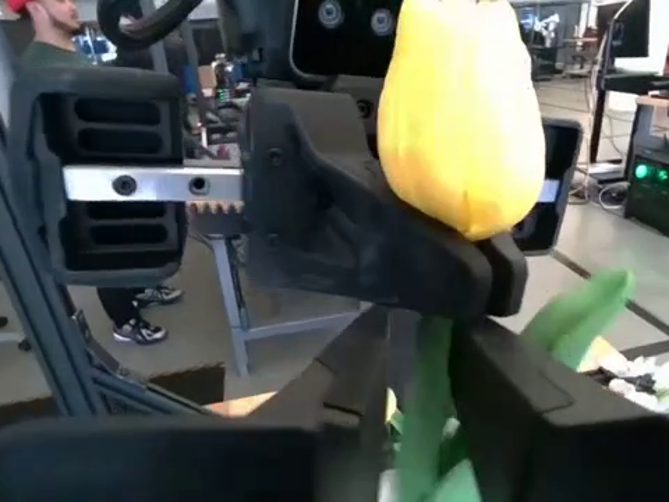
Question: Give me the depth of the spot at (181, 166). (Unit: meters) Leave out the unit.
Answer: 0.138

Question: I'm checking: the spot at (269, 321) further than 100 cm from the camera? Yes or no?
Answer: Yes.

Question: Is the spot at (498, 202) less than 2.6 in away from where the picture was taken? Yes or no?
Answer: No.

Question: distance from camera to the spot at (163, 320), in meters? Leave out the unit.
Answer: 2.541

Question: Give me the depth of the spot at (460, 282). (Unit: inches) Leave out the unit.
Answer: 3.7

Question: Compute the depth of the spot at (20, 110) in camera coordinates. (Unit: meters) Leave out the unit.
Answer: 0.122

